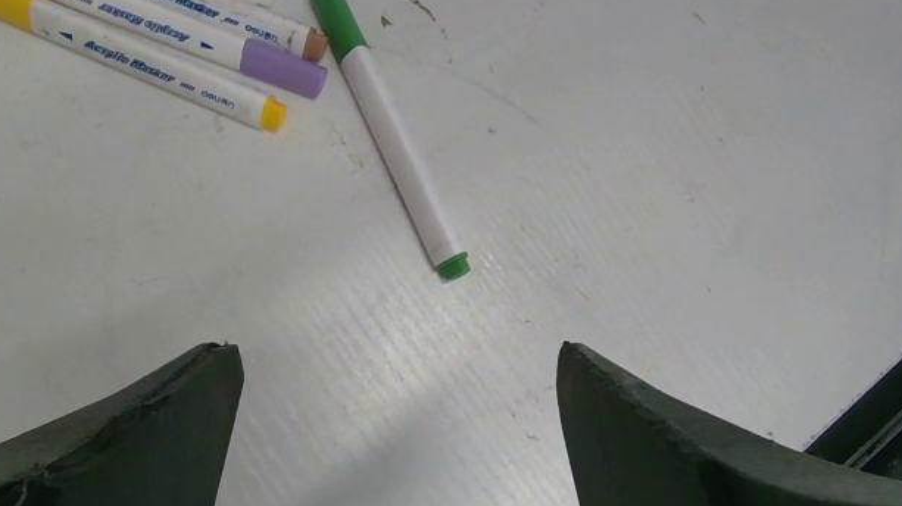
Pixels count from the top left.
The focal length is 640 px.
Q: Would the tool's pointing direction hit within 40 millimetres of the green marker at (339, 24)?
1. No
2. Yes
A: 2
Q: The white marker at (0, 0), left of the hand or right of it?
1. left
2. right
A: 1
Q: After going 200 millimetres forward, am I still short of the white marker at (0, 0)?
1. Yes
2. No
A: 2
